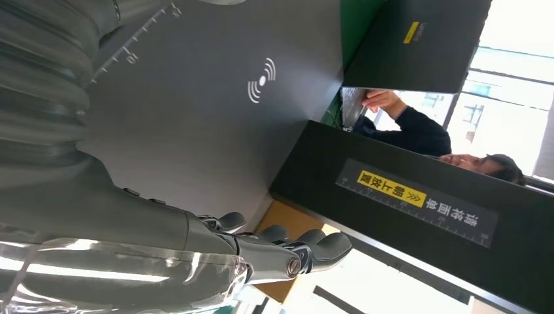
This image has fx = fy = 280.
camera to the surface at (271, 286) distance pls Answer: about 18.7 in
